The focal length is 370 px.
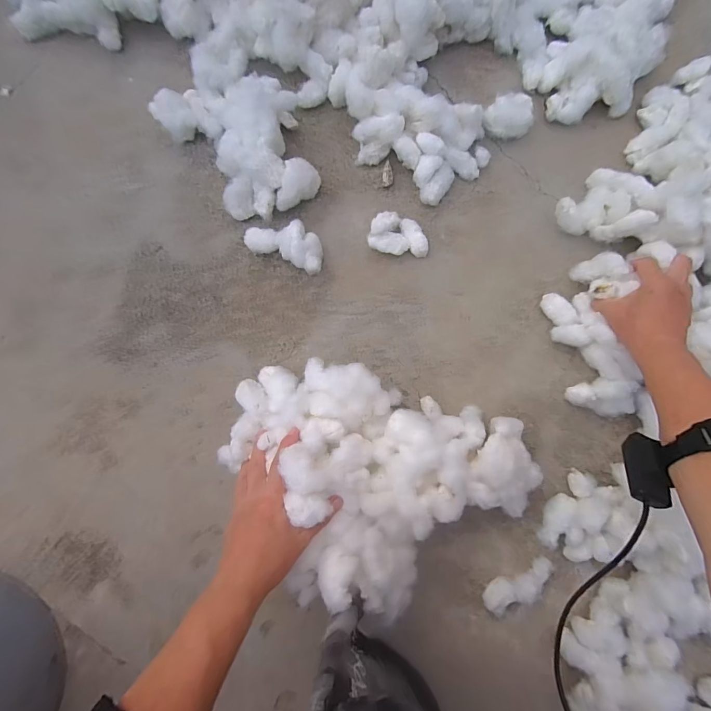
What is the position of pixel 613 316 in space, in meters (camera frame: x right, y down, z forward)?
(0.313, -0.047, 0.446)

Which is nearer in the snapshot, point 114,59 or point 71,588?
point 71,588

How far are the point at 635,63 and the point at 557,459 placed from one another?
1.716 feet

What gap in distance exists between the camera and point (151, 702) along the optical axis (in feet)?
0.821

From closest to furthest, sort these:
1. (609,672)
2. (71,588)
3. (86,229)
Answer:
(609,672)
(71,588)
(86,229)

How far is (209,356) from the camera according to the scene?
0.510 meters

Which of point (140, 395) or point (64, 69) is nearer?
point (140, 395)

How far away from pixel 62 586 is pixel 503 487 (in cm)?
57.8

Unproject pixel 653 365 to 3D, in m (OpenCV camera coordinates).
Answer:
(0.308, 0.010, 0.381)

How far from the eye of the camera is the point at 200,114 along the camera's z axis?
20.26 inches

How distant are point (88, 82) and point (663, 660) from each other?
44.27 inches

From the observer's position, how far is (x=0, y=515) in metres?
0.486

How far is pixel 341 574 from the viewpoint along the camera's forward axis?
376mm

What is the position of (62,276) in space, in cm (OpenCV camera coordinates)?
(-41.6, -11.2, 52.2)

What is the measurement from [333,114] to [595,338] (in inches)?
18.78

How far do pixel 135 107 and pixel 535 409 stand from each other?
73.2 centimetres

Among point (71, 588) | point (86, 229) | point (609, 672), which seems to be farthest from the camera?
point (86, 229)

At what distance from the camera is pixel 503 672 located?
19.04 inches

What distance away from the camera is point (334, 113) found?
536mm

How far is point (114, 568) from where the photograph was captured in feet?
1.582

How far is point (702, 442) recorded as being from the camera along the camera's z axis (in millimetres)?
313

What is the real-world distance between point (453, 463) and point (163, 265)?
1.549 ft

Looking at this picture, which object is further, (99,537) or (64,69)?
(64,69)
